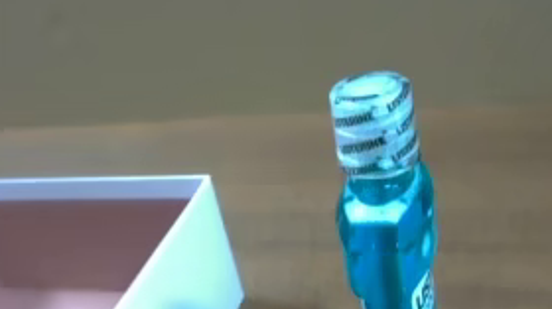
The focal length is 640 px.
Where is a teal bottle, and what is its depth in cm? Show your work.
Position in the image: (387, 231)
Opposite edges: (344, 249), (436, 239)
Apparent size = √((436 − 344)² + (249 − 239)²) = 93 px
True size ≈ 3.7 cm
Depth = focal length × true size ÷ apparent size = 640 × 3.7 ÷ 93 = 25.5 cm
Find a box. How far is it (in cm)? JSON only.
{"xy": [60, 278], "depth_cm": 44.2}
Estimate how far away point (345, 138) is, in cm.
22.8
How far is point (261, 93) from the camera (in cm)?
66.0
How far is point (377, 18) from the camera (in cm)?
59.6
